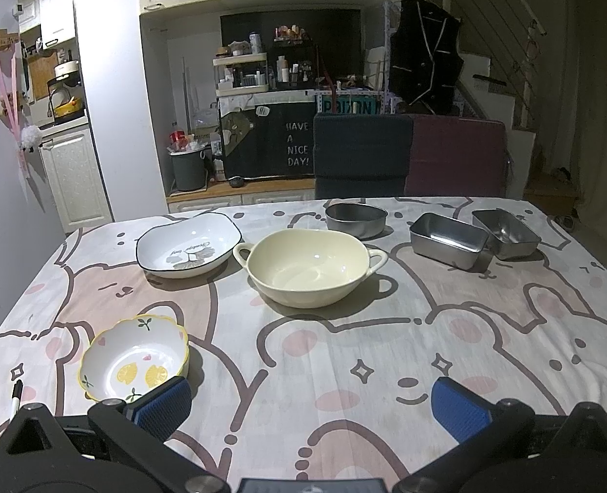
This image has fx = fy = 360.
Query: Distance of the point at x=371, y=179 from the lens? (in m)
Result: 1.453 meters
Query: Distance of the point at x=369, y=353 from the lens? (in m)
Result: 0.436 meters
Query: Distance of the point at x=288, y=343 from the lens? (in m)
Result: 0.459 meters
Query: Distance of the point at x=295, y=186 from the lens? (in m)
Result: 2.370 meters
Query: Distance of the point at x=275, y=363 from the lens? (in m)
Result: 0.428 meters
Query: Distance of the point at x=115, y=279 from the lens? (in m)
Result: 0.605 meters
